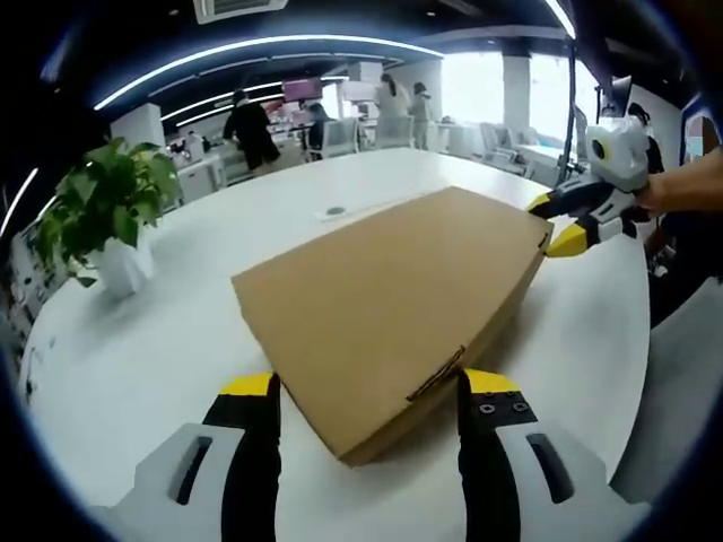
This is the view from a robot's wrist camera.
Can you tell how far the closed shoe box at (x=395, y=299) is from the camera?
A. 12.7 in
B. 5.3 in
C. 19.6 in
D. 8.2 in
B. 5.3 in
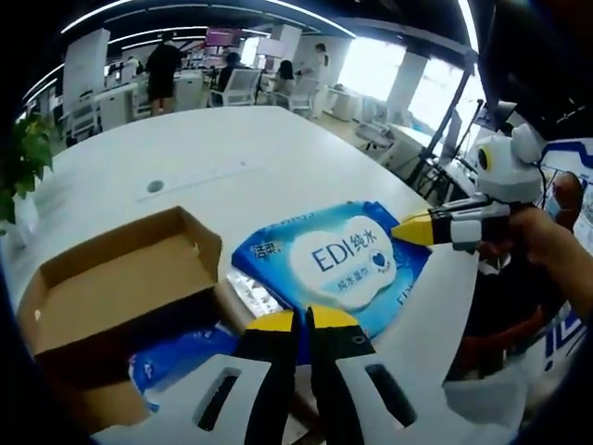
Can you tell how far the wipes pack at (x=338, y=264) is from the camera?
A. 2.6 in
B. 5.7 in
B. 5.7 in
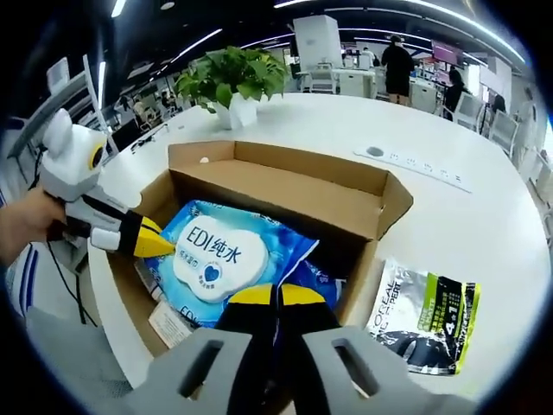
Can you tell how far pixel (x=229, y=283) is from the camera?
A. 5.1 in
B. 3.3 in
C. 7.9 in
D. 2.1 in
A. 5.1 in
